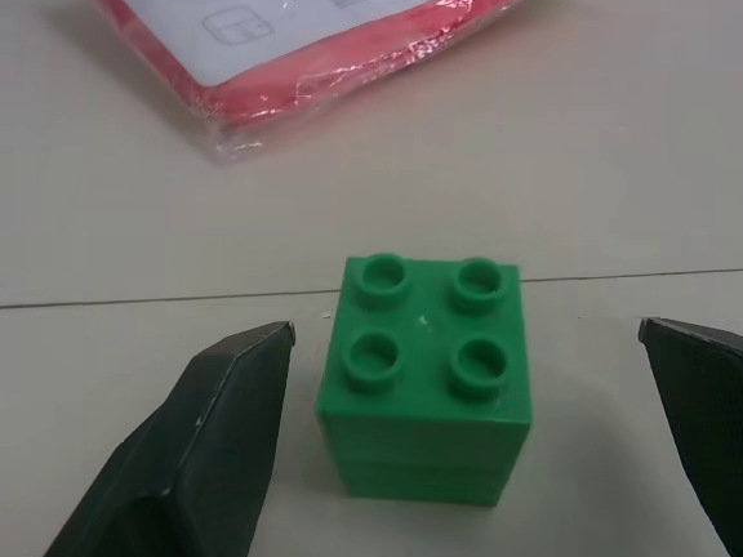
* **grip width for the green cube:** 1.3 inches.
* **length of the green cube:** 1.8 inches.
